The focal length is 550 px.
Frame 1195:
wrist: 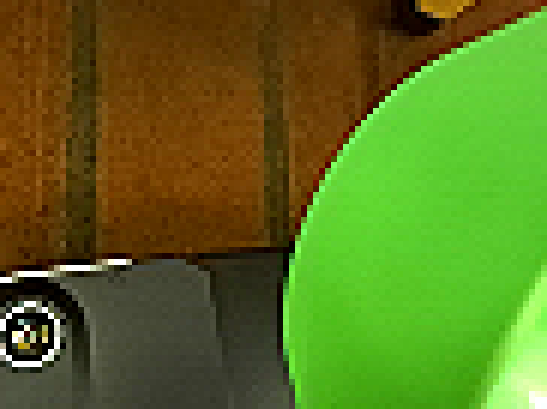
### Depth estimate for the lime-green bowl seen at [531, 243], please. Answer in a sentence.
The depth at the lime-green bowl seen at [531, 243] is 3.3 inches.

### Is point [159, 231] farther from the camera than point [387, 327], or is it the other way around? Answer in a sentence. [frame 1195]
Of point [159, 231] and point [387, 327], the one with the larger depth is point [159, 231].

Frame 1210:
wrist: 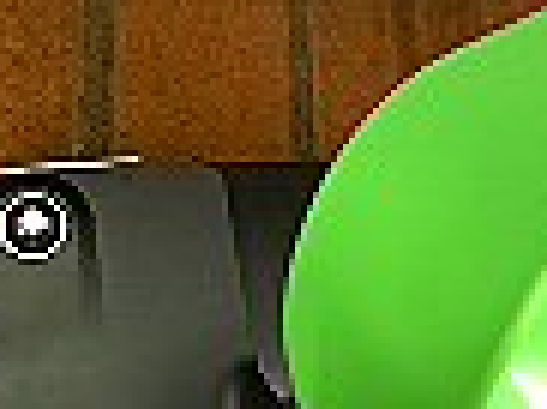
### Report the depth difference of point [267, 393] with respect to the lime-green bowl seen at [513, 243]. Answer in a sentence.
The camera's distance to point [267, 393] is greater than its distance to the lime-green bowl seen at [513, 243] by 14.7 inches.

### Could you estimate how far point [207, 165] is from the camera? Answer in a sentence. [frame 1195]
Relative to the camera, point [207, 165] sits at a depth of 34.8 inches.

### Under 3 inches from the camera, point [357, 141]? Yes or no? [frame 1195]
No.

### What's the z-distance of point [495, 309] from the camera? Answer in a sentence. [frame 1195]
The distance between the camera and point [495, 309] comes out to 3.4 inches.

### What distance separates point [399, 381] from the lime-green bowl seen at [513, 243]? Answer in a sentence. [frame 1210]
The 3D distance between point [399, 381] and the lime-green bowl seen at [513, 243] comes to 1.2 inches.

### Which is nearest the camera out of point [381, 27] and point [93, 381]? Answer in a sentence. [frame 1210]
Between point [381, 27] and point [93, 381], the lens is nearest to point [93, 381].

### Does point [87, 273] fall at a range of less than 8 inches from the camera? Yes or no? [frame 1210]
No.

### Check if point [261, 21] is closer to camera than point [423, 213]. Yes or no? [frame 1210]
No.

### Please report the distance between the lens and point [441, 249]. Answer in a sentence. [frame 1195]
Point [441, 249] lies at roughly 3.8 inches from the camera.

